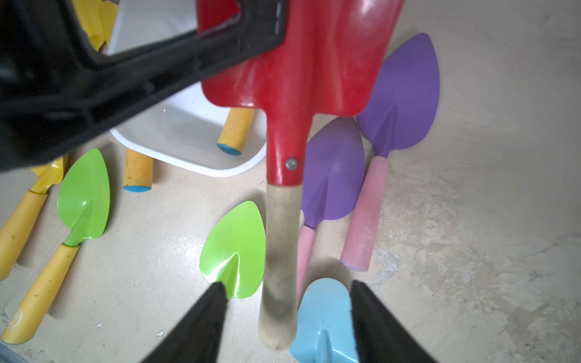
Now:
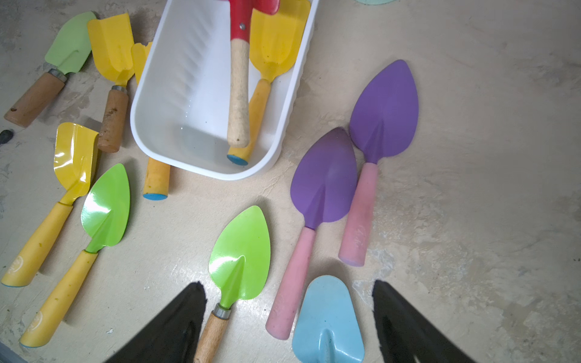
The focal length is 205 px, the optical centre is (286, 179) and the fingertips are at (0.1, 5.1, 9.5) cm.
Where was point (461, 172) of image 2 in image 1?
[479, 169]
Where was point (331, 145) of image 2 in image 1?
[336, 135]
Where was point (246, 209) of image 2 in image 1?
[240, 204]
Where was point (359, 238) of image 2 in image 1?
[365, 242]
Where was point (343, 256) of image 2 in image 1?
[347, 260]
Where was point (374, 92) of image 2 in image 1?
[390, 72]
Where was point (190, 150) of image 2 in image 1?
[176, 135]
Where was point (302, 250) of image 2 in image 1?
[301, 250]
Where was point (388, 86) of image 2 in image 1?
[407, 66]
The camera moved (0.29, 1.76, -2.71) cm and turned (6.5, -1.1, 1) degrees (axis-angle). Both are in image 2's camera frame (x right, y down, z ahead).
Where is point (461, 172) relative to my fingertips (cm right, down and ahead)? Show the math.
Same point in image 1: (479, 169)
Lens distortion: small
Without the rotation = (479, 169) rotated by (-6.5, 1.1, -1) degrees = (487, 189)
Shift in x = 487 - 461 = 26 px
Pixels from centre = 487 - 286 = 201 px
Depth = (focal length · move right - pixels from centre · move ahead) / shift = (205 · 0.29 - 201 · (-2.71)) / 26 = (59.45 - (-544.71)) / 26 = 604.16 / 26 = 23.2 cm
Right of the camera = (x - centre x) · depth / focal length = (461 - 286) · 23.2 / 205 = 19.8 cm
Down from the camera = (y - centre y) · depth / focal length = (172 - 179) · 23.2 / 205 = -0.8 cm
Offset = (right, down, depth) - fingertips = (19.8, -0.8, 23.2) - (0.1, 5.1, 9.5) = (19.7, -5.9, 13.7) cm
Would closing now pinch that exact spot? no
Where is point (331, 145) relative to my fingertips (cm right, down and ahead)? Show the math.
Same point in image 1: (336, 135)
Lens distortion: small
Without the rotation = (336, 135) rotated by (-6.5, 1.1, -1) degrees = (339, 158)
Shift in y = 158 - 145 = 13 px
Pixels from centre = 158 - 179 = -21 px
Depth = (focal length · move down - pixels from centre · move ahead) / shift = (205 · 1.76 - (-21) · (-2.71)) / 13 = (360.8 - 56.91) / 13 = 303.89 / 13 = 23.4 cm
Right of the camera ≈ 5.1 cm
Down from the camera ≈ -3.6 cm
Offset = (right, down, depth) - fingertips = (5.1, -3.6, 23.4) - (0.1, 5.1, 9.5) = (5.0, -8.7, 13.9) cm
Would closing now pinch that exact spot? no
